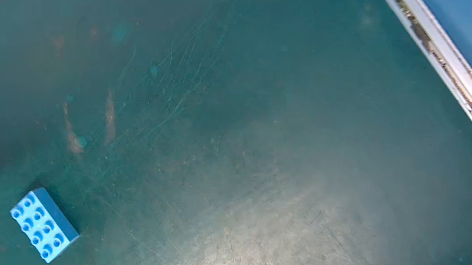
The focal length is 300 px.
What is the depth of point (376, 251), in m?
0.279
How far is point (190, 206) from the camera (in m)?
0.298
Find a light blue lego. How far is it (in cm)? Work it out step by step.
Location: (49, 231)
Edges: (24, 197), (63, 250)
Apparent size = sqrt((63 - 24)^2 + (250 - 197)^2) = 66 px
Real size: about 6.4 cm
Depth = focal length * real size / apparent size = 300 * 6.4 / 66 = 29.1 cm
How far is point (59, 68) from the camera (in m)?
0.314
